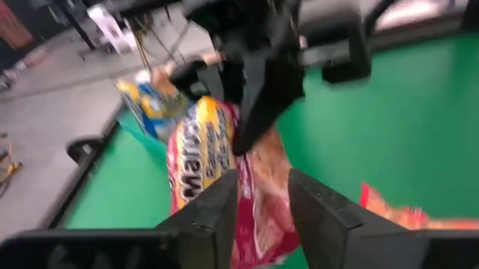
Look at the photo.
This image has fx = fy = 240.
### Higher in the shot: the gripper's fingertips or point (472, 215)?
the gripper's fingertips

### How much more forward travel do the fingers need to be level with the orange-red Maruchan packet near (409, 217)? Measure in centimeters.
8.4

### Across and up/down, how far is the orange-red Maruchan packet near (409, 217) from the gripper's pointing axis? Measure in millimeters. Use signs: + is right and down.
(142, 88)

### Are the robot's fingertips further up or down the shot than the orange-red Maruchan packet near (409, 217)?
up

